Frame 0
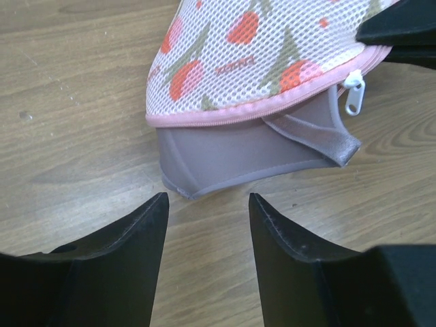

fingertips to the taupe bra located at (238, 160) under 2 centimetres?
No
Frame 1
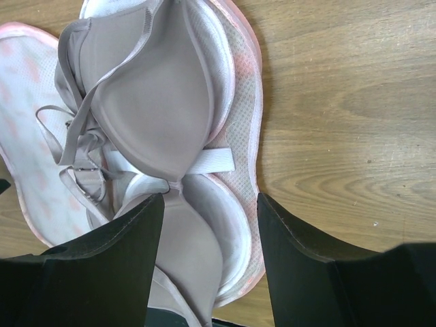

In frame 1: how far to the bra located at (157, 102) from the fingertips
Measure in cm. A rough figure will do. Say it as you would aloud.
Eleven centimetres
